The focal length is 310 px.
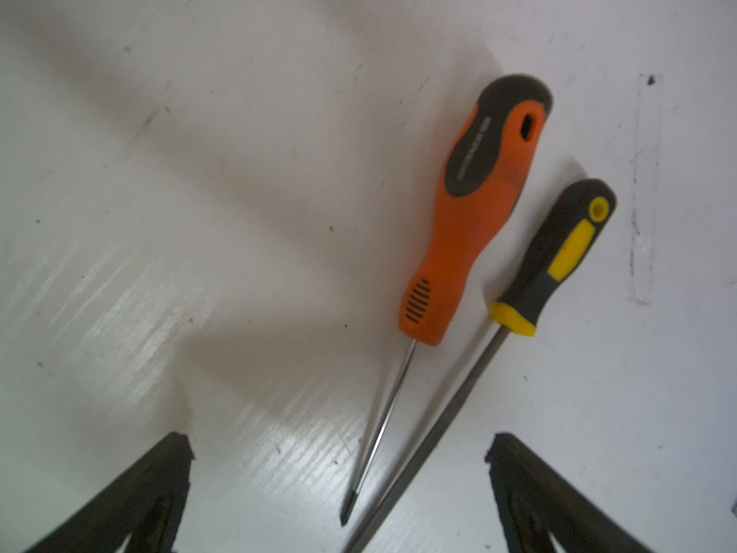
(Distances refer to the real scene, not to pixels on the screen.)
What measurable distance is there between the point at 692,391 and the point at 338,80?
0.207 meters

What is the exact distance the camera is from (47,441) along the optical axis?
0.088 m

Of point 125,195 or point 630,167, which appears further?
point 630,167

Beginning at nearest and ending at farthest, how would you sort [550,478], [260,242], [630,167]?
[550,478], [260,242], [630,167]

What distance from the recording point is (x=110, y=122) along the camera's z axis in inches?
3.33

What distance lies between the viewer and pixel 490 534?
0.455 feet

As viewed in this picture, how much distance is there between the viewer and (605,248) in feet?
0.456

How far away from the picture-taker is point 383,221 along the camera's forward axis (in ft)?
0.364

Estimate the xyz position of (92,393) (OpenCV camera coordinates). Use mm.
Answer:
(-88, 35, 90)

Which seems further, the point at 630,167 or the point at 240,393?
the point at 630,167

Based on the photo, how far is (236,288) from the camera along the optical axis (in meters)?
0.099

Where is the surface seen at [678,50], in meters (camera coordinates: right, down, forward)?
(0.127, -0.087, 0.139)

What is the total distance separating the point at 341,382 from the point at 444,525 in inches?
2.98

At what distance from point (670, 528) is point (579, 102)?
0.198m

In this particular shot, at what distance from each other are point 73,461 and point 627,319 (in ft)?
0.716

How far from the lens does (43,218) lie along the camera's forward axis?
82 mm

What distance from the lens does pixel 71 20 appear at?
0.080m

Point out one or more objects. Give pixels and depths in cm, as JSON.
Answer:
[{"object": "table", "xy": [92, 215], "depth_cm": 8.5}, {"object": "orange screwdriver", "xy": [474, 215], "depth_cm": 9.9}]
